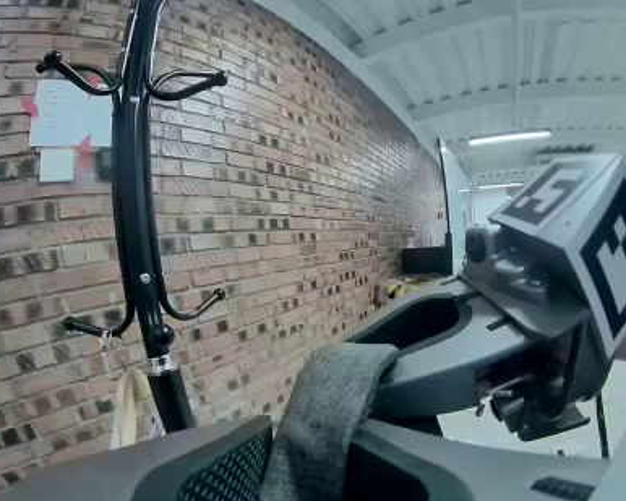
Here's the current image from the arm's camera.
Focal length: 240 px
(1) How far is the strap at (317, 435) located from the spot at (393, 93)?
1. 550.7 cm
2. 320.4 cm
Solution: 2
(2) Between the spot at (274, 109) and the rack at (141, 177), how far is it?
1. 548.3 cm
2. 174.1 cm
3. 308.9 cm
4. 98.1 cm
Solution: 4
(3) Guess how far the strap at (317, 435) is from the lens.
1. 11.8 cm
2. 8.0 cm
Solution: 2
